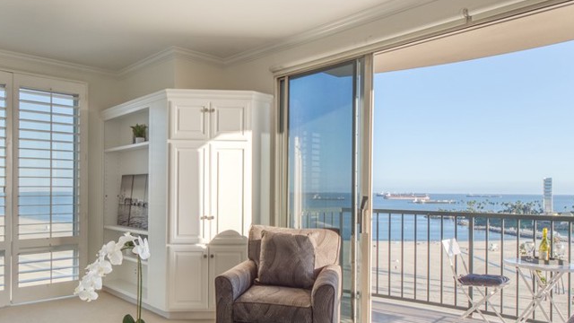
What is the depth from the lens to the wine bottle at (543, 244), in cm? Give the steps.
Edges: (546, 227), (542, 261)
True size across the line of sight: about 30.9 cm
Size in the image = sqrt((546 - 542)^2 + (261 - 227)^2) = 34 px
Focal length: about 410 px
Depth = focal length * true size / size in the image = 410 * 30.9 / 34 = 372.6 cm
